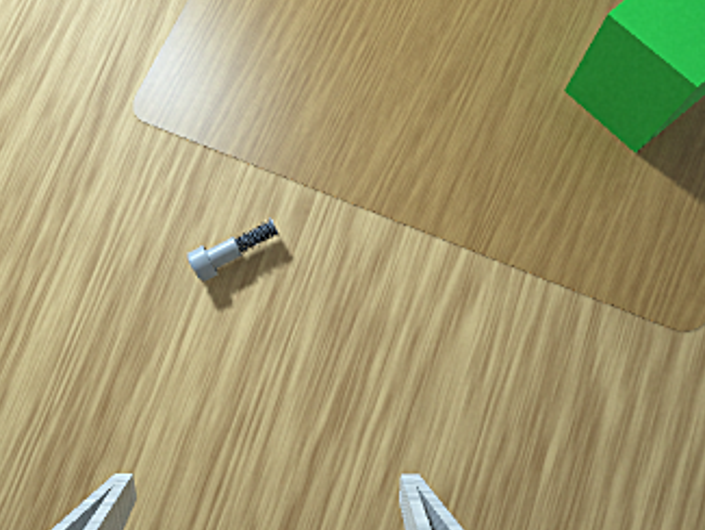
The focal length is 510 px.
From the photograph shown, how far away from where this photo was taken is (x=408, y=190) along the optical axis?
213mm

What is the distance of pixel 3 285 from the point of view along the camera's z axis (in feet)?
0.67

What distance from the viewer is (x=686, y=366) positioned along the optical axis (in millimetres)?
188

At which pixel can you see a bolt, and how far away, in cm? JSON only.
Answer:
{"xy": [228, 250], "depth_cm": 19.6}

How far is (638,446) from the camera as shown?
17.8cm

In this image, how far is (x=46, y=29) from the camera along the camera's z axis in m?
0.24

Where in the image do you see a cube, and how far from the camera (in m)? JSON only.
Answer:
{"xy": [669, 46], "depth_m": 0.187}

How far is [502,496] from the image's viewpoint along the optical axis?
0.566 feet

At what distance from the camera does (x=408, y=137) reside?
221mm
